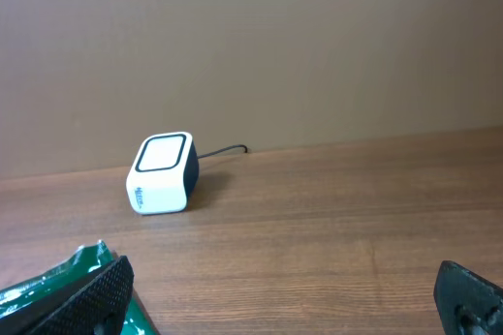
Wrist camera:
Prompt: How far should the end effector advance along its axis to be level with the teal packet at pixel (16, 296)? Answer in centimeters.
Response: about 16.9 cm

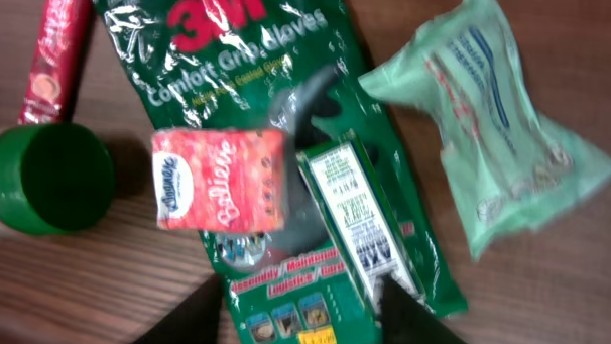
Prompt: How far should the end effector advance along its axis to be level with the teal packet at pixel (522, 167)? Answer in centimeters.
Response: about 6.2 cm

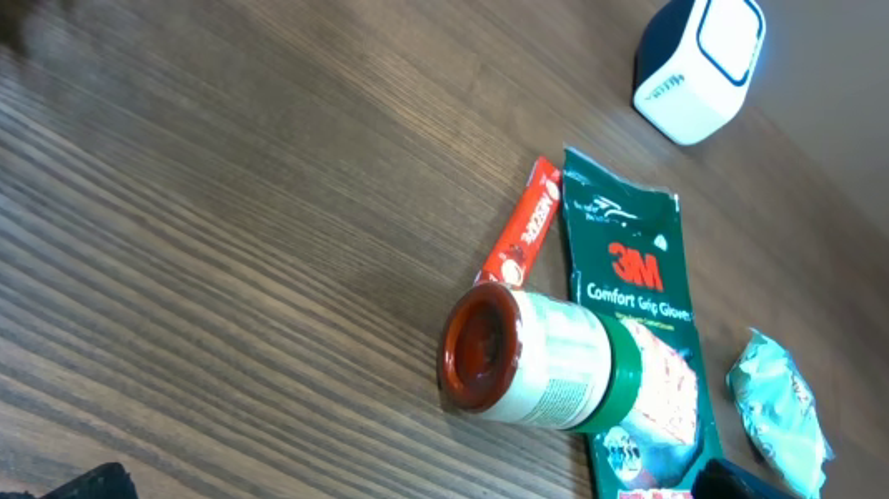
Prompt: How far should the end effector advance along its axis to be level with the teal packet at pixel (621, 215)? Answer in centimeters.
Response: about 31.5 cm

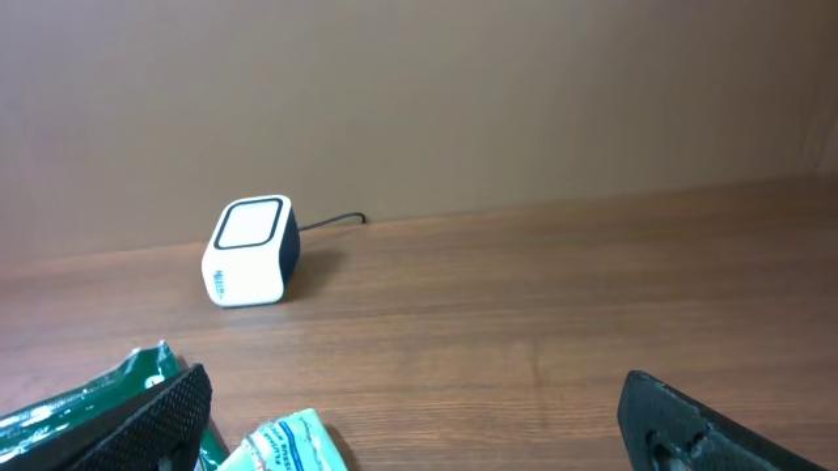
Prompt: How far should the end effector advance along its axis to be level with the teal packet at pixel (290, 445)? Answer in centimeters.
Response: about 10.5 cm

